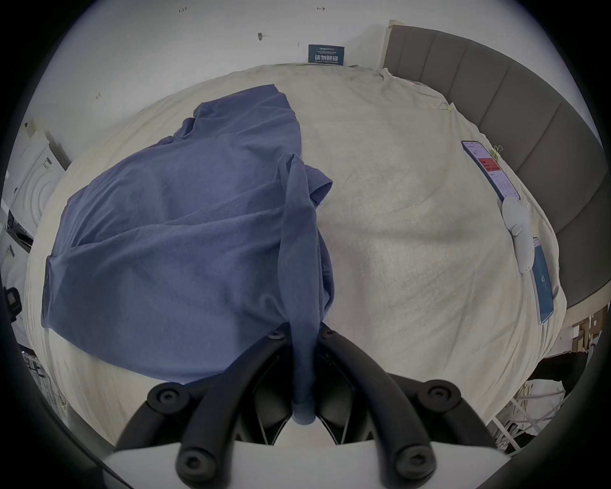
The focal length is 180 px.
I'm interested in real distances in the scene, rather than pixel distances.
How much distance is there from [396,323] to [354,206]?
4.36 inches

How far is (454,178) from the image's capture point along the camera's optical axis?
7.53 inches

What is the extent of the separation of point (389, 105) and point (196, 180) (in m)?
0.39

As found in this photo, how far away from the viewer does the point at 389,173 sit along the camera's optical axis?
0.19m

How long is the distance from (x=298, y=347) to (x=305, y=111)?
323 millimetres

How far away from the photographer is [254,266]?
136mm

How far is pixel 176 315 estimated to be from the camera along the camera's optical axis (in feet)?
0.39

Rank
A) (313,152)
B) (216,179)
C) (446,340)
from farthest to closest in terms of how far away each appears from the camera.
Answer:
1. (313,152)
2. (216,179)
3. (446,340)

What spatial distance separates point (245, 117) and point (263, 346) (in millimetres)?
283

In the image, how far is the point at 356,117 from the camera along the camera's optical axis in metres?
0.24

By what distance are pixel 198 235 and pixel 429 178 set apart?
26.7 centimetres

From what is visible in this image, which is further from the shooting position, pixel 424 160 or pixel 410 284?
pixel 424 160

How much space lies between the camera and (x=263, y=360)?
0.214 feet

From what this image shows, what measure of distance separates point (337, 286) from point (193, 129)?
297 mm

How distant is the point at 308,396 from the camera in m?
0.08

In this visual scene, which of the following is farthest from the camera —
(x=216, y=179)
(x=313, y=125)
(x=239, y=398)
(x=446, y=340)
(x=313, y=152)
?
(x=313, y=125)

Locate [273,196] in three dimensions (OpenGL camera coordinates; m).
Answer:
(-0.029, 0.043, -0.156)

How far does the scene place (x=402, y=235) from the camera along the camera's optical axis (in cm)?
15.4

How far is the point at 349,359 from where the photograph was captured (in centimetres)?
6.4

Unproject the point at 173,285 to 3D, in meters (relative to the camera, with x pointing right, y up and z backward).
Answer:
(-0.115, -0.035, -0.128)

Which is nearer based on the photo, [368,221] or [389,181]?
[368,221]

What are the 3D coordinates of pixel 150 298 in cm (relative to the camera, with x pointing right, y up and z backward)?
(-14.4, -5.0, -12.3)

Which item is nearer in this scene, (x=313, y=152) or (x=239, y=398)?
(x=239, y=398)
